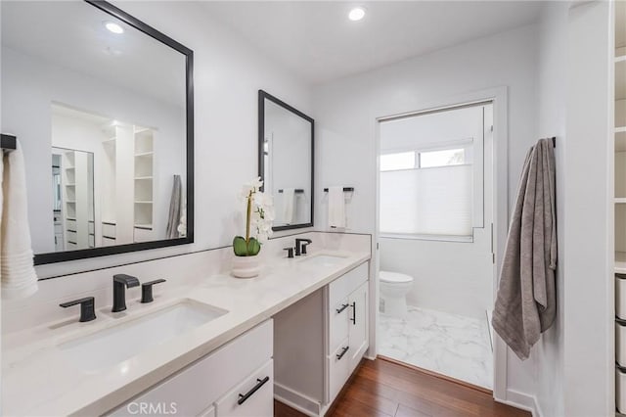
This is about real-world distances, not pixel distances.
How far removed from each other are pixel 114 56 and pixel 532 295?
222 cm

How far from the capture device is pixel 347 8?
1.48 metres

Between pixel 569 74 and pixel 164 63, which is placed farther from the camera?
pixel 164 63

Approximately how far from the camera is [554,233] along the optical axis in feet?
3.98

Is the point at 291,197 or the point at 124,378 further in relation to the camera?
the point at 291,197

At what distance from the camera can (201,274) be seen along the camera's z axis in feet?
4.66

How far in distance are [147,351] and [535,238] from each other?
5.47ft

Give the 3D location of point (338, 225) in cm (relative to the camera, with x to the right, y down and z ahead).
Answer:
(23, 15, 225)

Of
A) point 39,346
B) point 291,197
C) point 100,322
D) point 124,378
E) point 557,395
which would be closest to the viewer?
point 124,378

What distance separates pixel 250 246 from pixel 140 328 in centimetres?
64

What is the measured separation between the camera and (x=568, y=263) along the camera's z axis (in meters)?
1.05

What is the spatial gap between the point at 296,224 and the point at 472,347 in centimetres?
194

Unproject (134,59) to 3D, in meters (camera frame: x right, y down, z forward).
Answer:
(-0.82, -0.69, 1.18)

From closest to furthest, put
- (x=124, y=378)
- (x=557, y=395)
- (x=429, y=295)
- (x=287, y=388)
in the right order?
(x=124, y=378) → (x=557, y=395) → (x=287, y=388) → (x=429, y=295)

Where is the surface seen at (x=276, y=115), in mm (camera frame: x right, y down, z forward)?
(-285, -719, 1995)

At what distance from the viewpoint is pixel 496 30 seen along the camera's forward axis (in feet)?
5.59

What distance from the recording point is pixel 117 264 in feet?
3.61

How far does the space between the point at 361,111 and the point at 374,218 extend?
0.94 meters

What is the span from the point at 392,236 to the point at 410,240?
0.24 meters

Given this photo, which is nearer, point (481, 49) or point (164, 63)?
point (164, 63)

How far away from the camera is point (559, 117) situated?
1140 mm

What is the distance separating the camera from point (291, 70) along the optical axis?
2.18 meters

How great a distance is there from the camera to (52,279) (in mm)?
920
